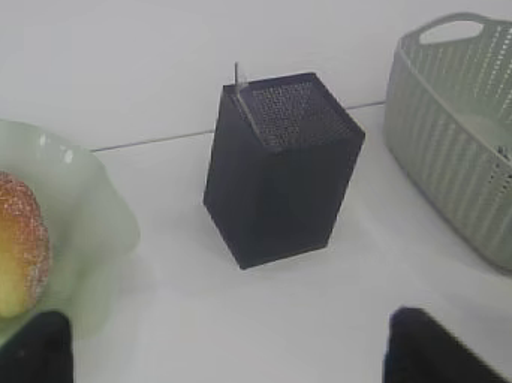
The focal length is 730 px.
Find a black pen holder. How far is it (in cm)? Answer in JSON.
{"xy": [286, 144], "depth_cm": 44.7}
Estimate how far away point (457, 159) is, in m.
0.529
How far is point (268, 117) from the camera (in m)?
0.466
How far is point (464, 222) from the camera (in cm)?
54.7
